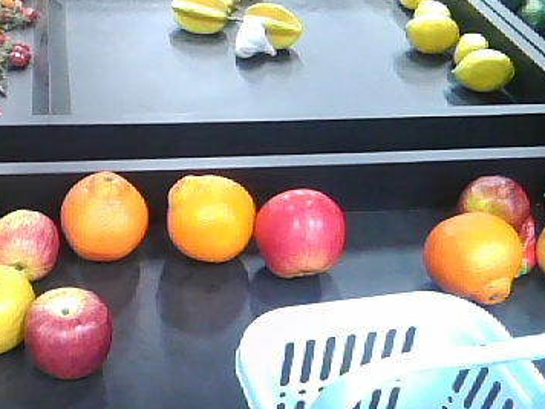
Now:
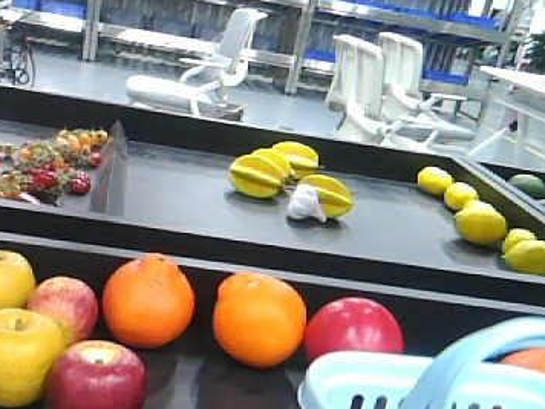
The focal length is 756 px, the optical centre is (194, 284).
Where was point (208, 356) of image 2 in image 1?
[169, 257]
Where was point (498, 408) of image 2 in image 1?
[412, 328]
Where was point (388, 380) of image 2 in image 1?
[315, 326]
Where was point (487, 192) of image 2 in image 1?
out of view
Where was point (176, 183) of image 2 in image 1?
[119, 29]
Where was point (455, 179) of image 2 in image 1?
out of view
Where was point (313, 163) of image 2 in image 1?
out of view
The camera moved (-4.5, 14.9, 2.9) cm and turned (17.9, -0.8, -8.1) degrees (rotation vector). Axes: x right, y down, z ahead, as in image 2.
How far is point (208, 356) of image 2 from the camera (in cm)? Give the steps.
In image 1: (169, 257)
Lens distortion: small
With the camera's turn undone = (169, 257) rotated by (-17.9, 0.8, 8.1) degrees = (166, 495)
Disparity in y = 495 − 356 = 139 px
Pixels from centre = 495 − 284 = 211 px
Depth = (focal length × move down − pixels from centre × move ahead) / disparity = (756 × 14.9 − 211 × 2.9) / 139 = (11264.4 − 611.9) / 139 = 10652.5 / 139 = 76.6 cm
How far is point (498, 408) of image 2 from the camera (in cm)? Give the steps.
In image 1: (412, 328)
Lens distortion: small
With the camera's turn undone = (412, 328) rotated by (-17.9, 0.8, 8.1) degrees = (414, 613)
Disparity in y = 613 − 408 = 205 px
Pixels from centre = 613 − 284 = 329 px
Depth = (focal length × move down − pixels from centre × move ahead) / disparity = (756 × 14.9 − 329 × 2.9) / 205 = (11264.4 − 954.1) / 205 = 10310.3 / 205 = 50.3 cm
